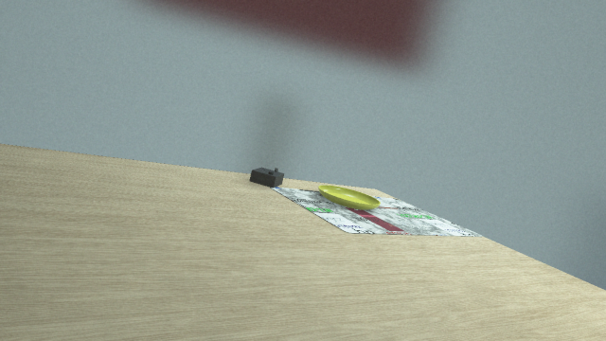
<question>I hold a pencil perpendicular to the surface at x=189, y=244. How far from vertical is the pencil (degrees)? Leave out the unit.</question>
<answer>0</answer>
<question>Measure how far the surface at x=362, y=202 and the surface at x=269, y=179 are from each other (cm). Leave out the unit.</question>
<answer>26</answer>
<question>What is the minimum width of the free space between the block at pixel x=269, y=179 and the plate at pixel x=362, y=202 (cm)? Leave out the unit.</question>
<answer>10</answer>
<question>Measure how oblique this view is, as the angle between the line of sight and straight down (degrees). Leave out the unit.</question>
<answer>81</answer>
